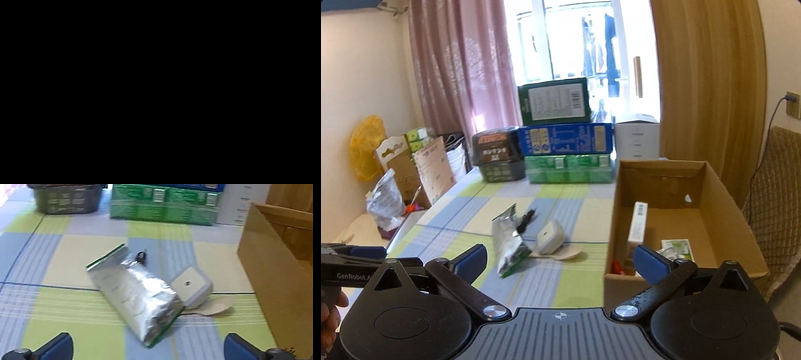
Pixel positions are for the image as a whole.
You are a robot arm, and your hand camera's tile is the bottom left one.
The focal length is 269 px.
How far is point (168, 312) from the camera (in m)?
0.367
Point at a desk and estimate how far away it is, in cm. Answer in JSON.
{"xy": [68, 236], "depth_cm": 55.3}
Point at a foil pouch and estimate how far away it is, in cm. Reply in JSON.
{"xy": [135, 295], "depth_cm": 37.9}
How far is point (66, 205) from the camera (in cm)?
60.3
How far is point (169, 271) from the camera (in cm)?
49.8
